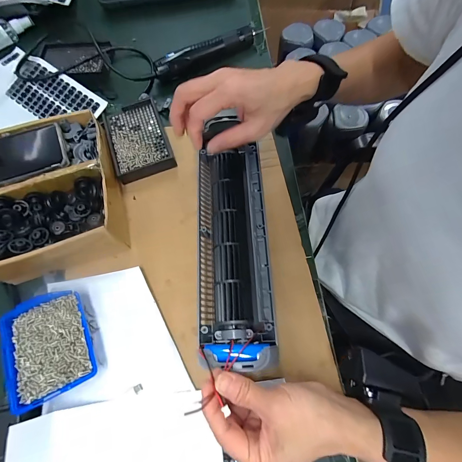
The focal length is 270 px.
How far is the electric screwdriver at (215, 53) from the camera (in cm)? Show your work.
Edges: (155, 71), (263, 31)
Actual size across the line of sight ≈ 21.8 cm
Size in pixels = sqrt((263 - 155)^2 + (71 - 31)^2) = 115 px
Distance = focal length * actual size / size in pixels = 270 * 21.8 / 115 = 51.2 cm
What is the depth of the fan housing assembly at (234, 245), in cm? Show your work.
Edges: (224, 152), (242, 374)
Actual size across the line of sight ≈ 28.0 cm
Size in pixels = sqrt((242 - 224)^2 + (374 - 152)^2) = 223 px
Distance = focal length * actual size / size in pixels = 270 * 28.0 / 223 = 33.9 cm
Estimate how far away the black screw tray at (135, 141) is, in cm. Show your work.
Edges: (125, 106), (149, 176)
Actual size across the line of sight ≈ 12.1 cm
Size in pixels = sqrt((149 - 125)^2 + (176 - 106)^2) = 74 px
Distance = focal length * actual size / size in pixels = 270 * 12.1 / 74 = 44.1 cm
